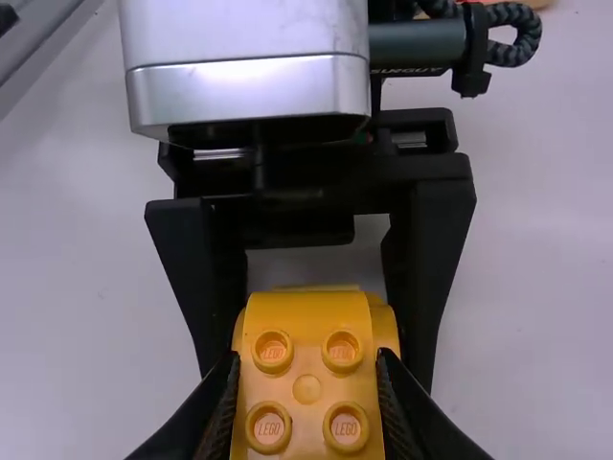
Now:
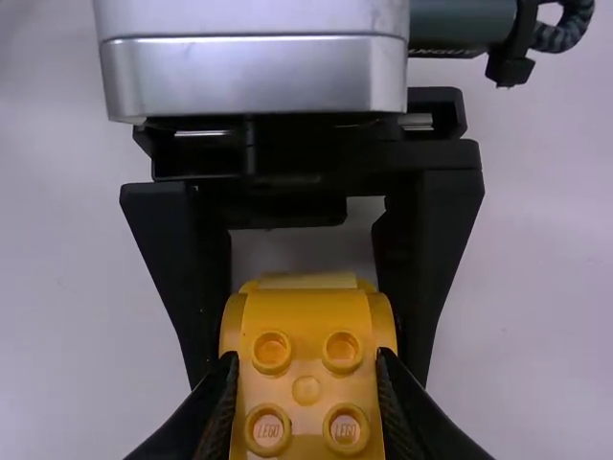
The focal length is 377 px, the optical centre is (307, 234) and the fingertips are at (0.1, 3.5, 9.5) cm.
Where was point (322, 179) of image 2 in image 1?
[324, 193]
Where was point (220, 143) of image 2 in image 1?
[235, 166]
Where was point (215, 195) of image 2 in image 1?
[231, 216]
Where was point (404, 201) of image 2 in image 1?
[401, 213]
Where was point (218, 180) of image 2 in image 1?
[233, 200]
